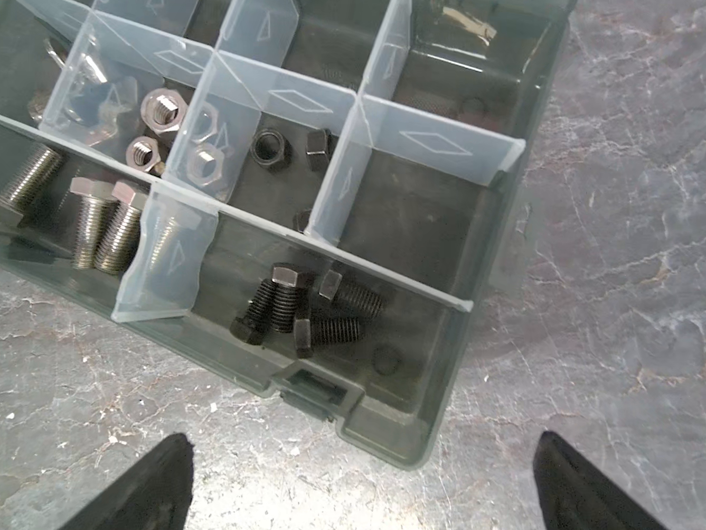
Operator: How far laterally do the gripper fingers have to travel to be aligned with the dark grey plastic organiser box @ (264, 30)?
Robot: About 5.2 cm left, I think.
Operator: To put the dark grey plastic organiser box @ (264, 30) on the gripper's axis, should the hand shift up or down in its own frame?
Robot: The gripper should go up.
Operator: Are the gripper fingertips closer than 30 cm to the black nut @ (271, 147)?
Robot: Yes
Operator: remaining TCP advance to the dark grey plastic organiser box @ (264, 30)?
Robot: Approximately 16.5 cm.
